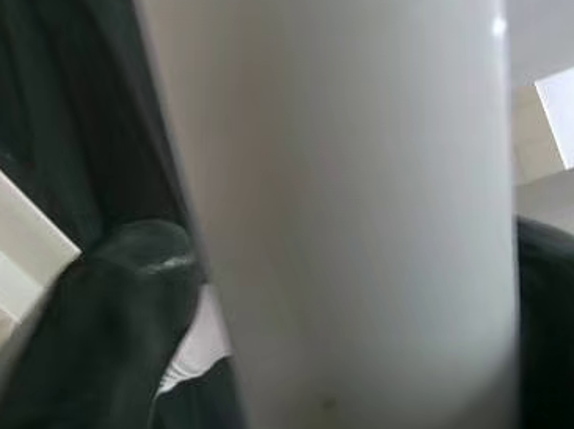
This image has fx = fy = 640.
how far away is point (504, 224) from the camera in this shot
0.067 m.

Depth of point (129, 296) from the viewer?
0.073 m.

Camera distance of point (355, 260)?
0.062 m.

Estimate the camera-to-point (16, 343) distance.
0.067 m.

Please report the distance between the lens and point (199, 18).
0.058 m.

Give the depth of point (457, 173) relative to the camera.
0.061 m.

